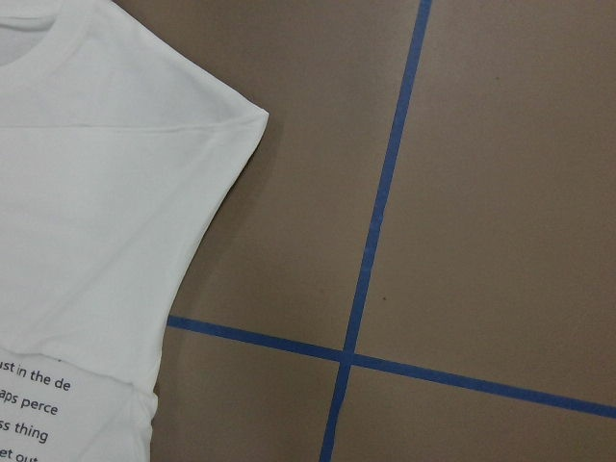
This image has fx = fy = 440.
Operator: distance from camera to the spot at x=3, y=287?
Robot: From where the picture was taken, the spot at x=3, y=287 is about 15.0 inches away.
Operator: How far is the spot at x=11, y=399 from where the picture was taken?
Robot: The spot at x=11, y=399 is at a depth of 14.8 inches.
Operator: From this vantage point, how far off is the spot at x=144, y=57?
Robot: The estimated depth of the spot at x=144, y=57 from the camera is 15.3 inches.
